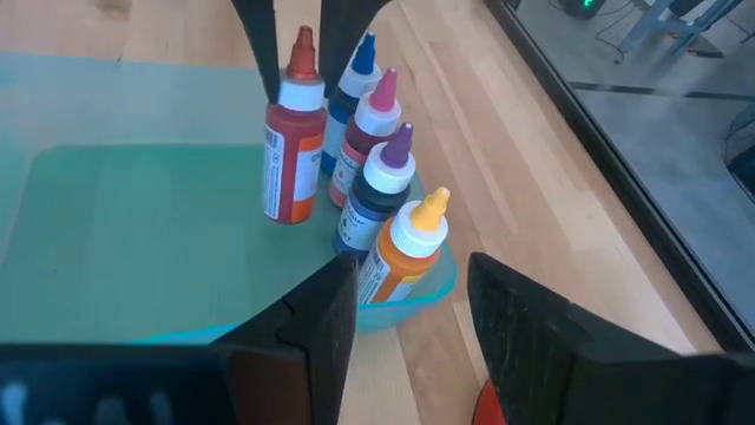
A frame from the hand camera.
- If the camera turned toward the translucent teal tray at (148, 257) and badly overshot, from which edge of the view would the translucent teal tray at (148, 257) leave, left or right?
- right
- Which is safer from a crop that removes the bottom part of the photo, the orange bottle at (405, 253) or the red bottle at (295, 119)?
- the red bottle
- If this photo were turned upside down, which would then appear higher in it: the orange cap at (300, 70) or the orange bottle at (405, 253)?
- the orange bottle
